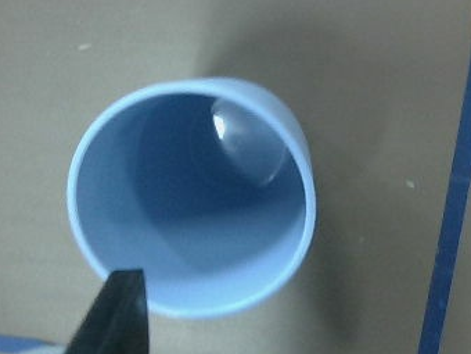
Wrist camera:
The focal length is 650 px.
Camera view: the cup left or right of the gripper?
Left, I think.
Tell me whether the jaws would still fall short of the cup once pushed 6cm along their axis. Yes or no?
Yes.
